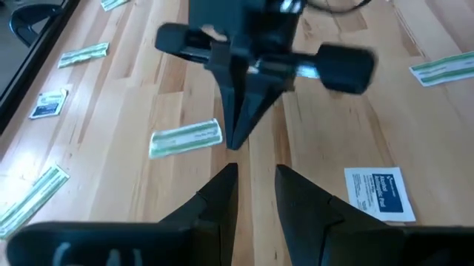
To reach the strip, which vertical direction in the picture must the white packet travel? Up.
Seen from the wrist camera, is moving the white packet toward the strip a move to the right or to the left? Left.
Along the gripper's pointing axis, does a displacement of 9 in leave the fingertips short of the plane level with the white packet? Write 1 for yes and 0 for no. 0
